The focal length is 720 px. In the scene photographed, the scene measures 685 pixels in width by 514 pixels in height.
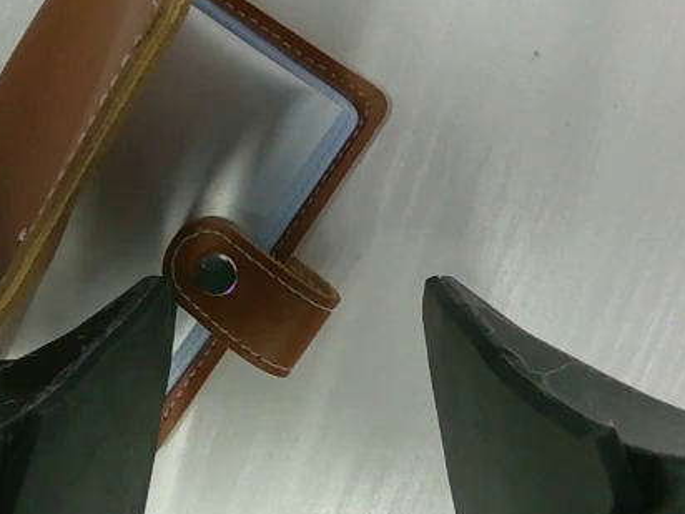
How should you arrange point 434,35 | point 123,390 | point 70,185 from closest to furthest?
point 123,390, point 70,185, point 434,35

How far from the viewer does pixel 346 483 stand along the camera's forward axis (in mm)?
173

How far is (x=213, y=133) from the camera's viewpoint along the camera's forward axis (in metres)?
0.158

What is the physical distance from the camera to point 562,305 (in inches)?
6.56

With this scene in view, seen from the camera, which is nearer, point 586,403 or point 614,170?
point 586,403

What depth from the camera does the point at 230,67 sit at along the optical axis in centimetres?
15.6

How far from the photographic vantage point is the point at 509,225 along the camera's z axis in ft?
0.536

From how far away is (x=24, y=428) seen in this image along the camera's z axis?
0.073 metres

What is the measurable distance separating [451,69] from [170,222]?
7.1cm

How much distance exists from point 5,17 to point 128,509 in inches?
4.32

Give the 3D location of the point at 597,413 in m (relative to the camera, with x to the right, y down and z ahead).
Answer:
(0.027, 0.017, 0.081)

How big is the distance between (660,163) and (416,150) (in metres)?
0.054

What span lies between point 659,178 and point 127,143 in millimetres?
119

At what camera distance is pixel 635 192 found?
0.162m

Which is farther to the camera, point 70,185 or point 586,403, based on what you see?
point 70,185

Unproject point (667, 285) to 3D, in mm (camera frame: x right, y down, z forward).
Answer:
(73, 6, 166)

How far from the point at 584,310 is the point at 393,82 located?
0.067 metres

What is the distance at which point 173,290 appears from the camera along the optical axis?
14.6cm

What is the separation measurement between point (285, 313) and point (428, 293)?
0.030 metres

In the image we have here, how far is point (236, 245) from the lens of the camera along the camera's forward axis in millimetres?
150

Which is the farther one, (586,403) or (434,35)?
(434,35)

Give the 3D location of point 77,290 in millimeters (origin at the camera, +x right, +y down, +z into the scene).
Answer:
(-61, 8, 164)

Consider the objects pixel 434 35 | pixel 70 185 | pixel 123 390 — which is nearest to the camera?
pixel 123 390
